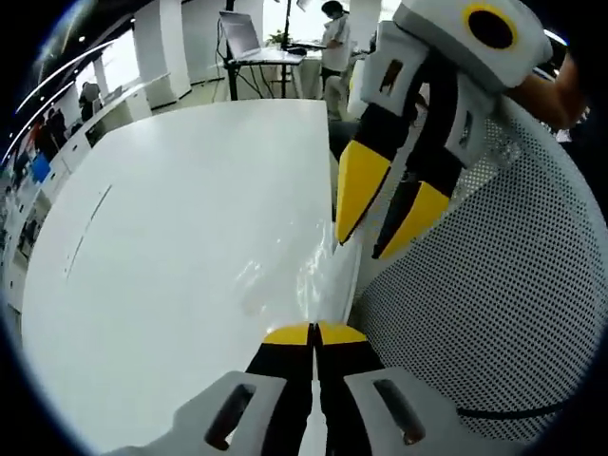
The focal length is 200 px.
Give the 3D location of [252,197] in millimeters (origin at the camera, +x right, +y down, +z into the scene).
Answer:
(-95, -52, 320)

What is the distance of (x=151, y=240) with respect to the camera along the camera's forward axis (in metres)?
0.26

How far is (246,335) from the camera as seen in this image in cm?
20.1

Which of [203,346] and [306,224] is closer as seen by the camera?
[203,346]

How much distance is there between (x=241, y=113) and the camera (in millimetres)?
520

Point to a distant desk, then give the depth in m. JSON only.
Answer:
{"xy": [261, 58], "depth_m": 0.537}

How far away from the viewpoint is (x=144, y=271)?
22.9cm

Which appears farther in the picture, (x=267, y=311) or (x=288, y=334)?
(x=267, y=311)

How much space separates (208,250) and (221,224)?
4.6 centimetres

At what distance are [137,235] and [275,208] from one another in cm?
26.5

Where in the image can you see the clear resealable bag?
(317, 275)

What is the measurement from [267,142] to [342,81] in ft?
4.57

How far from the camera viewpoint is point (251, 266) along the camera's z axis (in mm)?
252

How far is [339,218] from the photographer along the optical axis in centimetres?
10.1

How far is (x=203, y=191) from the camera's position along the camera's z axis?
1.067 ft

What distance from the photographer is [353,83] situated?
0.09 m

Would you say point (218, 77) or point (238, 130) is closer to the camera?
point (238, 130)

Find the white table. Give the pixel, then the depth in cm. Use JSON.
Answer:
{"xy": [180, 218], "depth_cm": 28.8}

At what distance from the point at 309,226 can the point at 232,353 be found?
0.663 ft

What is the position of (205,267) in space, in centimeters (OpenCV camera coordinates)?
(-14.2, 5.3, 24.6)
